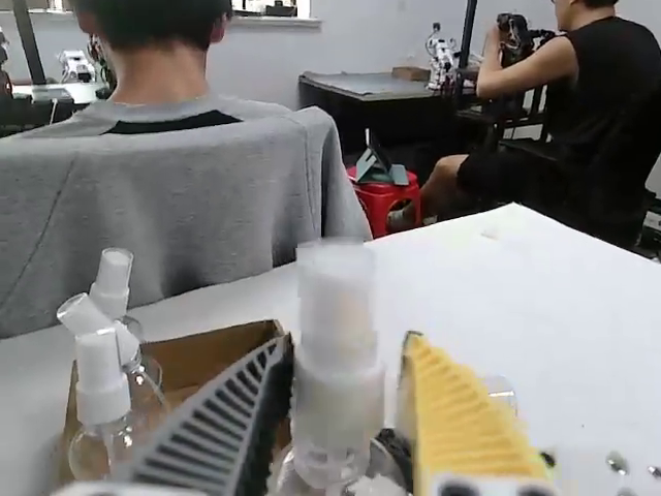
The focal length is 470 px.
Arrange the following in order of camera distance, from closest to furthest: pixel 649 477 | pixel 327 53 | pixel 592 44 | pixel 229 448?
pixel 229 448
pixel 649 477
pixel 592 44
pixel 327 53

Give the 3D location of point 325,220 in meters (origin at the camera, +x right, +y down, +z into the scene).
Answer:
(-0.008, -0.038, 0.615)

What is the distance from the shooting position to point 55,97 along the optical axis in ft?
3.312

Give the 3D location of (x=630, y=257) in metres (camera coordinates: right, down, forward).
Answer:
(0.386, 0.011, 0.605)

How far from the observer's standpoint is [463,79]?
205.5 centimetres

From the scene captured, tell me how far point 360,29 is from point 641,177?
1531 mm

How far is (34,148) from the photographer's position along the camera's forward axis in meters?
0.398

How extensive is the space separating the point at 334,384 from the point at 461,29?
2922mm

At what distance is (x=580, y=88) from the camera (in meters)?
1.487

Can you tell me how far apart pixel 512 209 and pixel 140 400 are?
650mm

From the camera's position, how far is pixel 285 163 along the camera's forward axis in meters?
0.523

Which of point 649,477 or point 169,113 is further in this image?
point 169,113

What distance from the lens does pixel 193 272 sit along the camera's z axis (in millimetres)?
526

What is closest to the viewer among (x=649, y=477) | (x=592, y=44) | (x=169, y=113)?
(x=649, y=477)

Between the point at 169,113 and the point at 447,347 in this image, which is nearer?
the point at 447,347

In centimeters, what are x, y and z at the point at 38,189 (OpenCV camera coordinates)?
(-25.5, -5.2, 40.8)

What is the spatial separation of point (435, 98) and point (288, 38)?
29.63 inches

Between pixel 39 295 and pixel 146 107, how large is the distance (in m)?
0.233

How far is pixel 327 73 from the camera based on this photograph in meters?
2.383

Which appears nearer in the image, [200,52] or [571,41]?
[200,52]

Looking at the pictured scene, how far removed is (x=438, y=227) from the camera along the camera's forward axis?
689 mm

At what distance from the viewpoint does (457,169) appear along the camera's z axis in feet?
5.958

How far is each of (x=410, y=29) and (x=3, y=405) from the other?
8.496 feet
